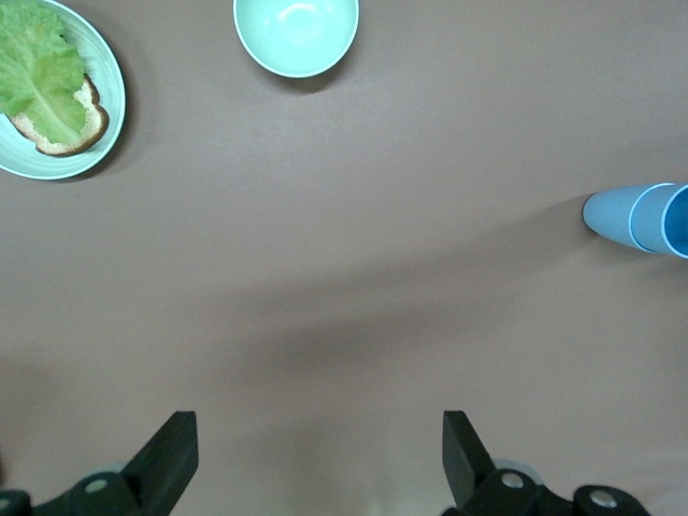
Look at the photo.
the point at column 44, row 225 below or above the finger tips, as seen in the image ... above
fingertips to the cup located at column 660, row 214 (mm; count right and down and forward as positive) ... [323, -88, 258]
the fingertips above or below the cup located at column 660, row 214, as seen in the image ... below
